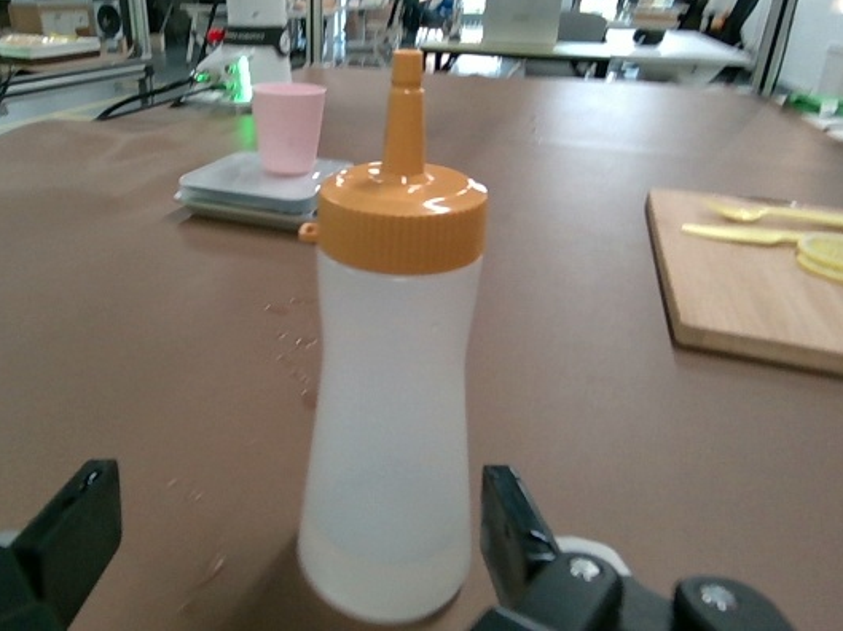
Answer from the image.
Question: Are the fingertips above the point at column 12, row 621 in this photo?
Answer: Yes

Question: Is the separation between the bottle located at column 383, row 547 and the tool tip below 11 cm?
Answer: Yes

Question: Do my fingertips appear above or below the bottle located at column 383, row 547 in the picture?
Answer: Above

